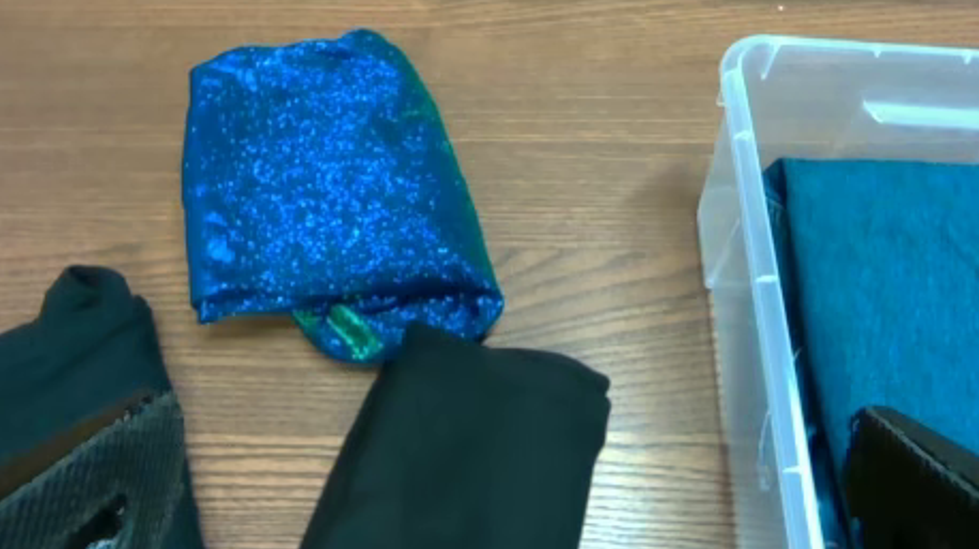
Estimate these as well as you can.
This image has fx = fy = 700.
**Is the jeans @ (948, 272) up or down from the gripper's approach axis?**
down

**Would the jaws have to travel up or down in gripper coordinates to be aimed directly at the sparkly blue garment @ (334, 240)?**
down

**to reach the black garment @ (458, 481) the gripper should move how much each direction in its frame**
2.5 cm left / 20.1 cm down / 16.4 cm forward

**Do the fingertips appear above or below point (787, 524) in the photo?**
above

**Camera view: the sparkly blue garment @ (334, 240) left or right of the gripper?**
left

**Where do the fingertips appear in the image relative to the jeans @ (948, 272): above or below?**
below

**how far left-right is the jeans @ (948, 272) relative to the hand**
23.3 cm right

